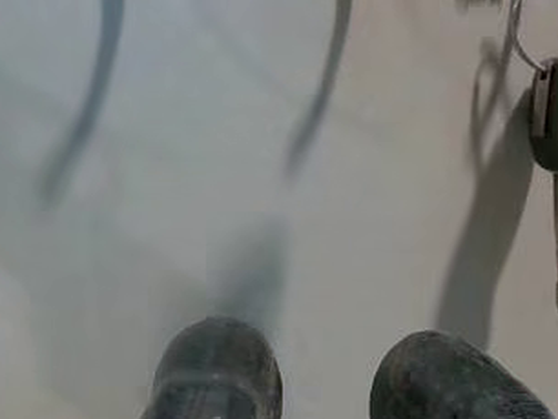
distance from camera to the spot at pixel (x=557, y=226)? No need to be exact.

24cm

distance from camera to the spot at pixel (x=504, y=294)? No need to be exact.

23cm

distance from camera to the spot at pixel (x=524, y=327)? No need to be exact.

24cm

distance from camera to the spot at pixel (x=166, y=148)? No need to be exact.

17cm

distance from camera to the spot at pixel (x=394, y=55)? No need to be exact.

20cm

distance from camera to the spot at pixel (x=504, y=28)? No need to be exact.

22cm

